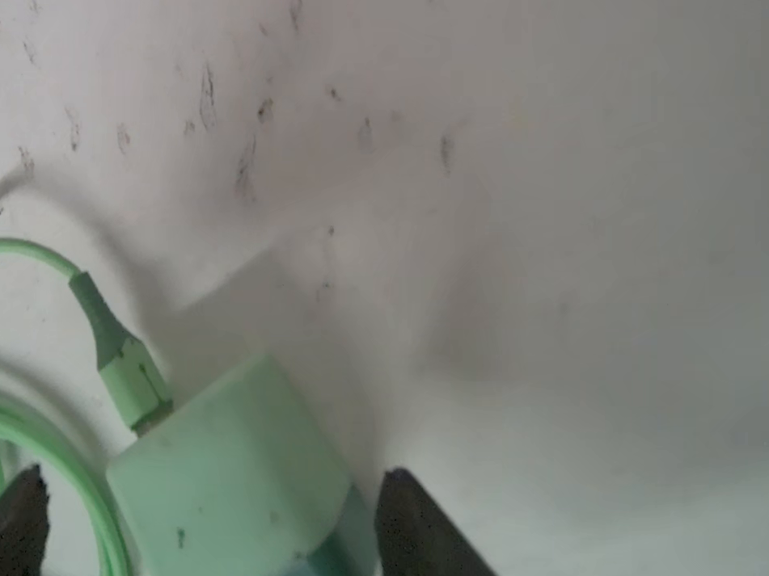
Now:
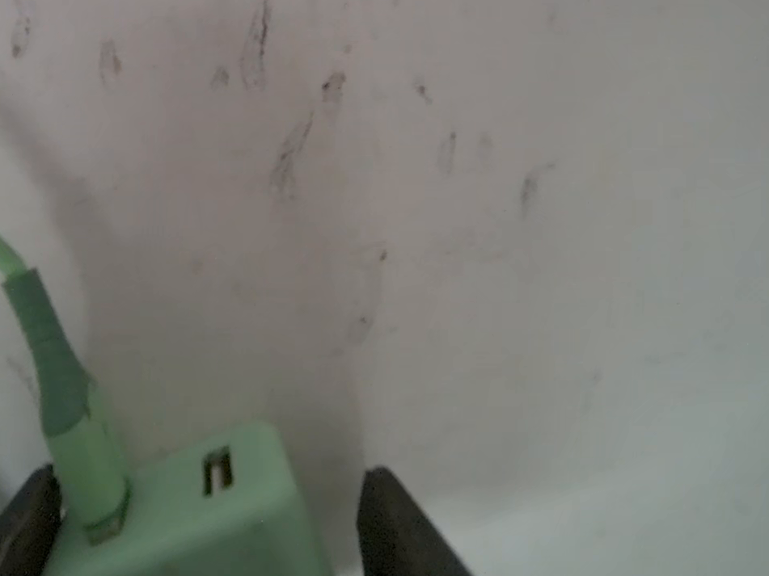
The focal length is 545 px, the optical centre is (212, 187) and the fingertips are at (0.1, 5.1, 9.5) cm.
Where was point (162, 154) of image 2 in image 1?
[163, 190]
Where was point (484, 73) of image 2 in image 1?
[381, 63]
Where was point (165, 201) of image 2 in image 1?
[170, 221]
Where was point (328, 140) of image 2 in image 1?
[270, 150]
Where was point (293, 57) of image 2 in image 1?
[233, 98]
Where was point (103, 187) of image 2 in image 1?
[133, 220]
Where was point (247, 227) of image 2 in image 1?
[226, 228]
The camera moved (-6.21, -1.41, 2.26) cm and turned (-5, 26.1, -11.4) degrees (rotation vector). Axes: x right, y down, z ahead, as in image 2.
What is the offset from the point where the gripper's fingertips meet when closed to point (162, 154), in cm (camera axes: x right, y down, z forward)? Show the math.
Same point in image 1: (163, 190)
Lens distortion: small
With the camera's turn undone = (163, 190) rotated by (5, -26.1, 11.4) degrees = (-112, 99)
Disparity in x = -112 - 162 = -274 px
Pixels from centre = -112 - 212 = -324 px
Depth = (focal length * move right - pixels from centre * move ahead) / disparity = (545 * (-6.21) - (-324) * 2.26) / (-274) = (-3384.45 - (-732.24)) / (-274) = -2652.21 / (-274) = 9.7 cm
Right of the camera = (x - centre x) * depth / focal length = (162 - 212) * 9.7 / 545 = -0.9 cm
Down from the camera = (y - centre y) * depth / focal length = (154 - 187) * 9.7 / 545 = -0.6 cm
From the fingertips = (right, down, depth) - fingertips = (-0.9, -0.6, 9.7) - (0.1, 5.1, 9.5) = (-1.0, -5.7, 0.2) cm
Would closing now pinch that exact spot? no
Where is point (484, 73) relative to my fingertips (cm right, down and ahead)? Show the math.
Same point in image 1: (381, 63)
Lens distortion: small
With the camera's turn undone = (381, 63) rotated by (5, -26.1, 11.4) degrees = (155, 29)
Disparity in x = 155 - 484 = -329 px
Pixels from centre = 155 - 212 = -57 px
Depth = (focal length * move right - pixels from centre * move ahead) / disparity = (545 * (-6.21) - (-57) * 2.26) / (-329) = (-3384.45 - (-128.82)) / (-329) = -3255.63 / (-329) = 9.9 cm
Right of the camera ≈ 4.9 cm
Down from the camera ≈ -1.9 cm
From the fingertips = (right, down, depth) - fingertips = (4.9, -1.9, 9.9) - (0.1, 5.1, 9.5) = (4.8, -7.0, 0.4) cm
Would closing now pinch that exact spot? no
